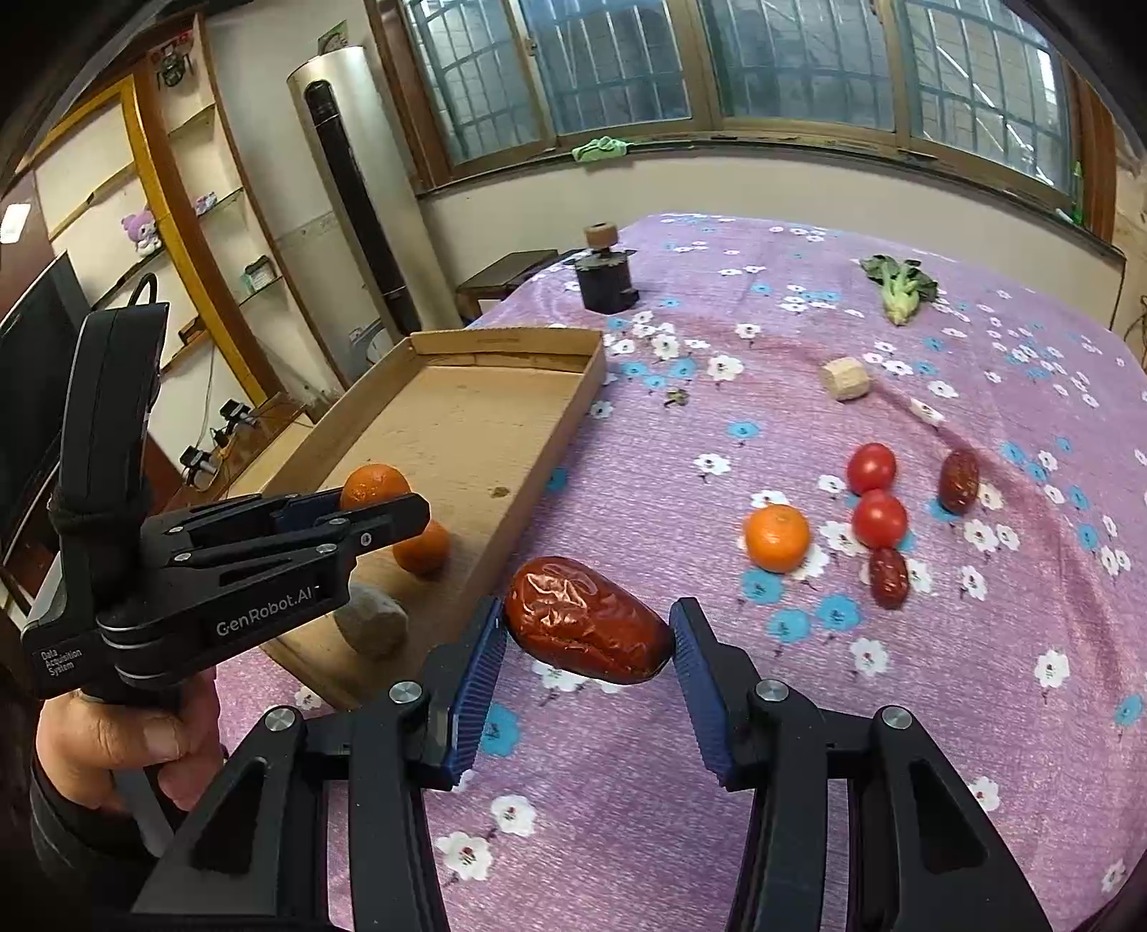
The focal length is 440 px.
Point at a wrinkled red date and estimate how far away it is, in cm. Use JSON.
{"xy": [588, 621], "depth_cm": 10.8}
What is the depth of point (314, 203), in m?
1.409
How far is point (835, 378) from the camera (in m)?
0.259
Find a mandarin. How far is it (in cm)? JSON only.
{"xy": [776, 538], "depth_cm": 19.1}
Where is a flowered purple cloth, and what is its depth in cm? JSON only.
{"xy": [933, 682], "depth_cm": 14.2}
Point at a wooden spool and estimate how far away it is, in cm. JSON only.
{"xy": [601, 236], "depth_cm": 38.6}
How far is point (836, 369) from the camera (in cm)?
26.2
